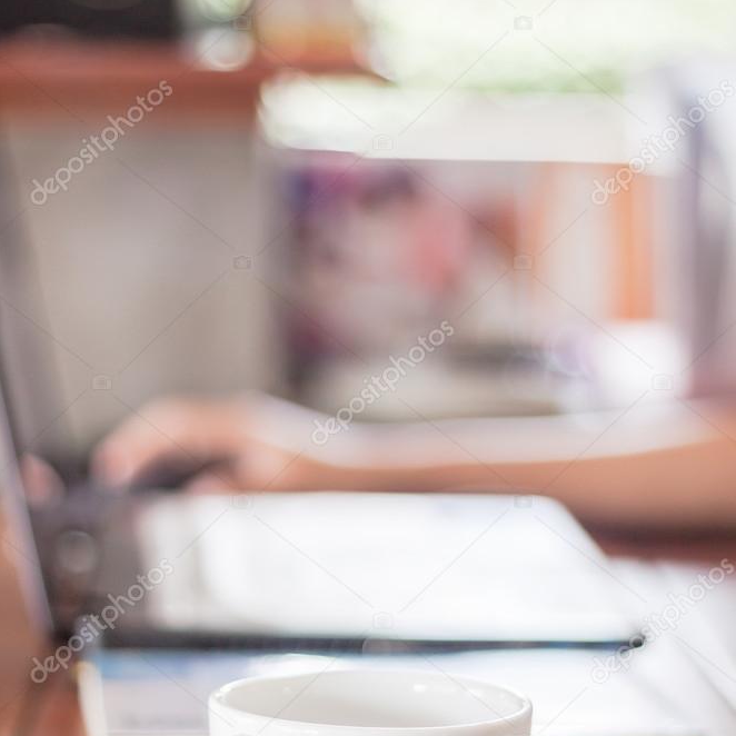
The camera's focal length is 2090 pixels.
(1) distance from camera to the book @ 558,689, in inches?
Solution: 31 inches.
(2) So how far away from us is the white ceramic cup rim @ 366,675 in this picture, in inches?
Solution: 24 inches.
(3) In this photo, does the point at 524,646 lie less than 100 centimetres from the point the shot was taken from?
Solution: Yes.
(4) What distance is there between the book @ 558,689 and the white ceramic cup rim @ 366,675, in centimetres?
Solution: 19 centimetres.
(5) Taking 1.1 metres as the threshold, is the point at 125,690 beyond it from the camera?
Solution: No.
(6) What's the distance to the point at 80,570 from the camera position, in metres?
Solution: 0.98 metres.
